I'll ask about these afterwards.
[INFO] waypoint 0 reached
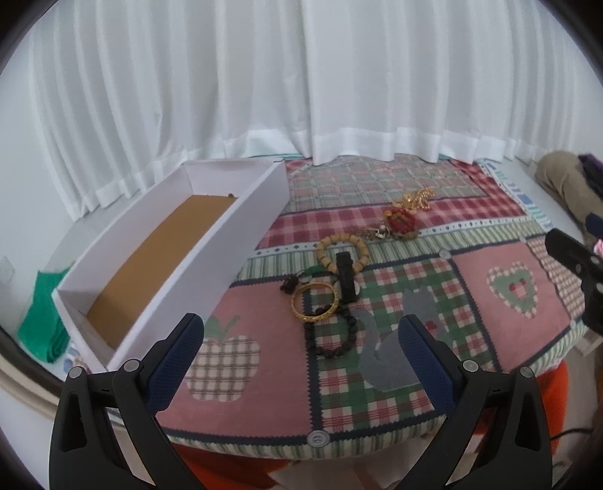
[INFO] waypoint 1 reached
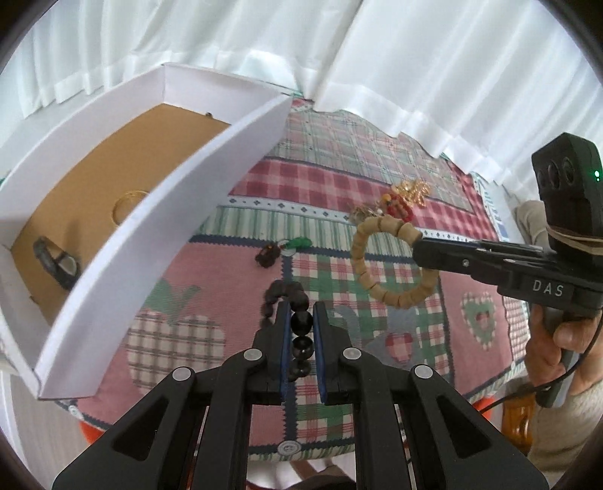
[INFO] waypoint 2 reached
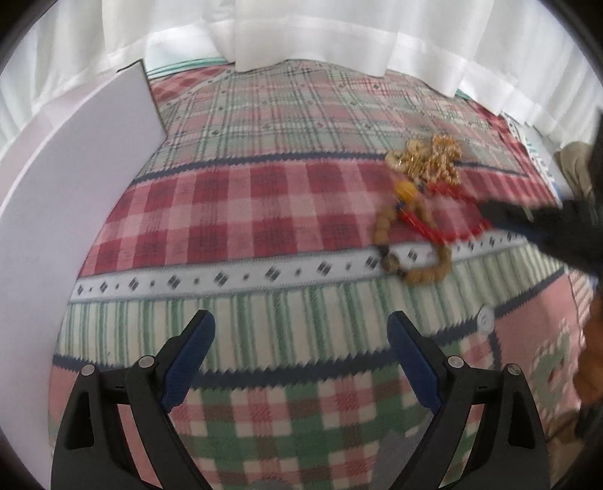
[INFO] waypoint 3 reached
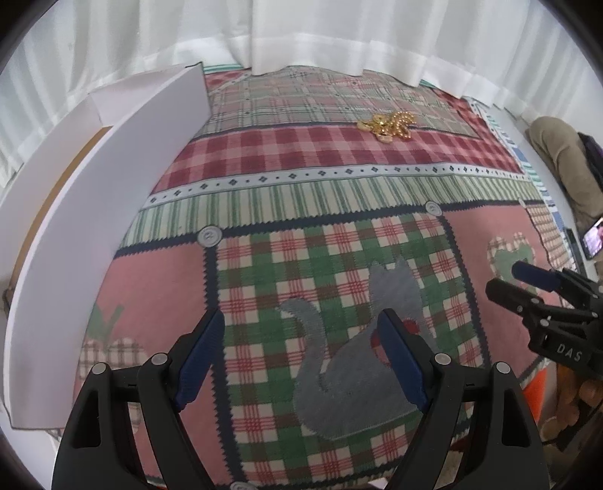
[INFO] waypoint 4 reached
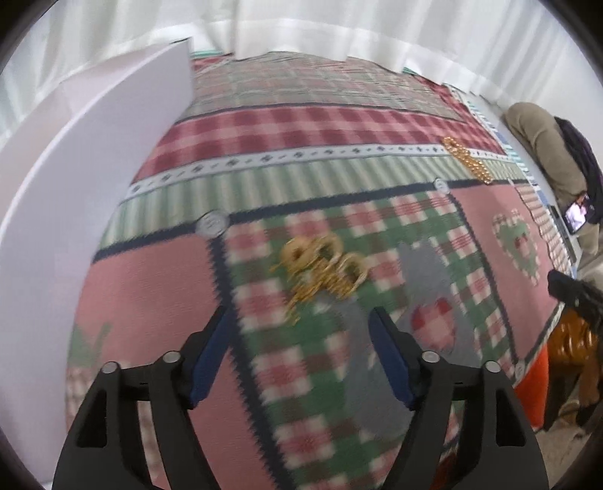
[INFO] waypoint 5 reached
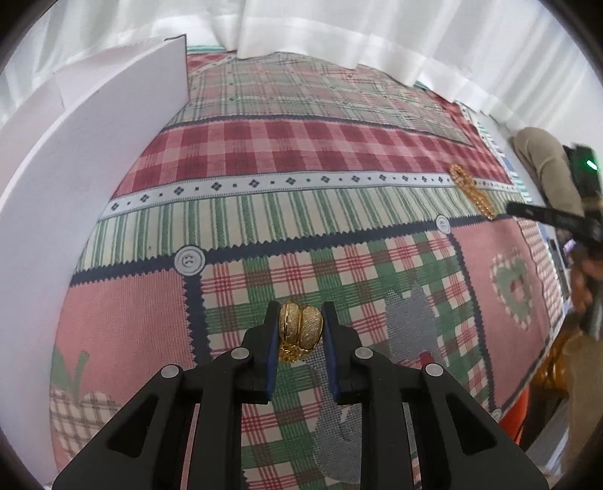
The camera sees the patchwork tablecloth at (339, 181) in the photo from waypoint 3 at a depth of 24.4 cm.
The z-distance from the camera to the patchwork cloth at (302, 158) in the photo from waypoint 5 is 21.3 cm.
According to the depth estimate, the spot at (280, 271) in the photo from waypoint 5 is 16.2 cm from the camera.
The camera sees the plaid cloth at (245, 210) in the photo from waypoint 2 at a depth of 16.0 cm.
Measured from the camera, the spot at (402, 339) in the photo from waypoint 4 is 8.3 cm away.
